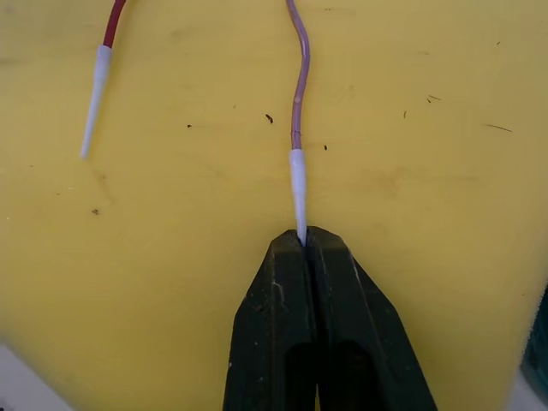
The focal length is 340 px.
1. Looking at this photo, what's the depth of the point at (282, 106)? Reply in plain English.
The estimated depth of the point at (282, 106) from the camera is 0.119 metres.
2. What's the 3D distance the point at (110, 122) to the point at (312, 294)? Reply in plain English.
A string stretched from the point at (110, 122) to the point at (312, 294) would measure 0.094 metres.
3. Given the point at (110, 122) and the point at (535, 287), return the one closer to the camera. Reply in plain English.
Between the point at (110, 122) and the point at (535, 287), the one more in the foreground is the point at (535, 287).
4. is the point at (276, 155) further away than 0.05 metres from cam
Yes.
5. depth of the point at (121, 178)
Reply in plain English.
The range from the camera to the point at (121, 178) is 0.110 metres.
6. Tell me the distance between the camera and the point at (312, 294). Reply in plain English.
Seen from the camera, the point at (312, 294) lies at a depth of 0.072 metres.
